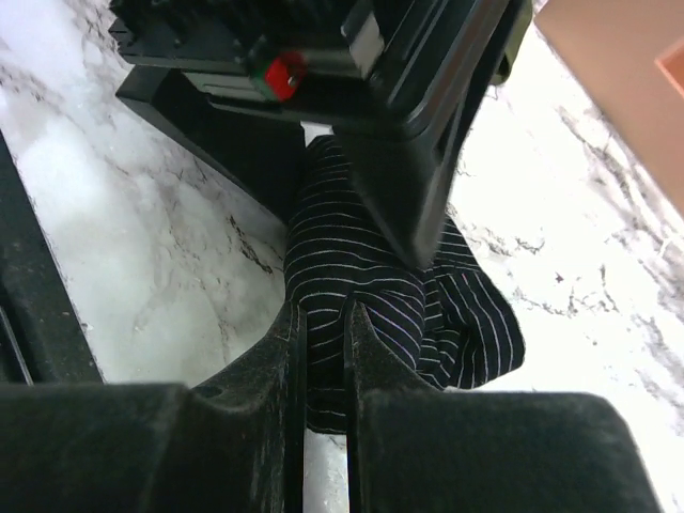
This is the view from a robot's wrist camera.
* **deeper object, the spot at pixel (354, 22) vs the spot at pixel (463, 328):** spot at pixel (463, 328)
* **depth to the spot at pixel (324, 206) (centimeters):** 15.3
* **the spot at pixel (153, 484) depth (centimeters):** 3.4
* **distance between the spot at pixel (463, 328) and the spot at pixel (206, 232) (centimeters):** 11.1
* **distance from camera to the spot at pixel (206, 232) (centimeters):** 17.5
